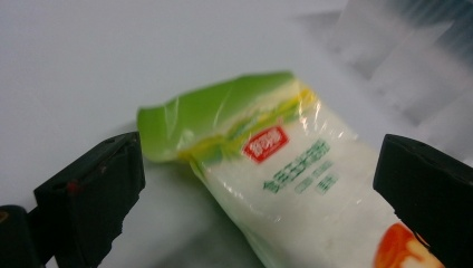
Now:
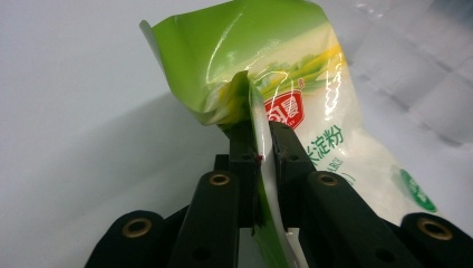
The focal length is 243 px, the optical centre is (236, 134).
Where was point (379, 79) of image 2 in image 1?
[394, 96]
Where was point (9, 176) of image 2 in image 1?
[72, 135]
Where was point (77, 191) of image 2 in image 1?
hidden
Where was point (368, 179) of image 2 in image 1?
hidden
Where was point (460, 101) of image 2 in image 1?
[467, 120]
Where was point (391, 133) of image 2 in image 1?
hidden
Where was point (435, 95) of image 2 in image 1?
[445, 113]
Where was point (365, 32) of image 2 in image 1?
[387, 52]
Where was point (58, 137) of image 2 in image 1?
[115, 106]
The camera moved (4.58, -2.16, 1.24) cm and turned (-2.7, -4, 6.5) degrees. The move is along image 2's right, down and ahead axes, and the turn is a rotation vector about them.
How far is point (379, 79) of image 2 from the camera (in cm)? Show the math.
Same point in image 1: (394, 96)
Lens distortion: small
Without the rotation = (394, 96) rotated by (2.7, 4, -6.5) degrees = (415, 62)
Disparity in x = 415 - 379 = 36 px
Pixels from centre = 415 - 236 = 179 px
Depth = (focal length * move right - pixels from centre * move ahead) / disparity = (243 * 4.58 - 179 * 1.24) / 36 = (1112.94 - 221.96) / 36 = 890.98 / 36 = 24.7 cm
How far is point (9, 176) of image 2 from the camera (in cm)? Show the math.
Same point in image 1: (72, 135)
Lens distortion: small
Without the rotation = (72, 135) rotated by (2.7, 4, -6.5) degrees = (96, 141)
Disparity in x = 96 - 9 = 87 px
Pixels from centre = 96 - 236 = -140 px
Depth = (focal length * move right - pixels from centre * move ahead) / disparity = (243 * 4.58 - (-140) * 1.24) / 87 = (1112.94 - (-173.6)) / 87 = 1286.54 / 87 = 14.8 cm
